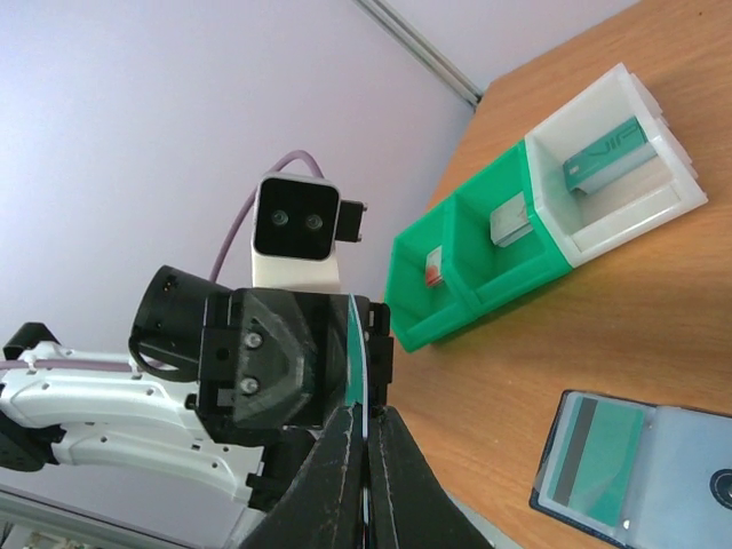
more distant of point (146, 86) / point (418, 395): Point (146, 86).
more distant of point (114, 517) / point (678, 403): Point (114, 517).
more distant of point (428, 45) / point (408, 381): Point (428, 45).
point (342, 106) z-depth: 855 millimetres.
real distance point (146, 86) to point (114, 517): 670 millimetres.
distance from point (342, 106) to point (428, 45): 233 millimetres.
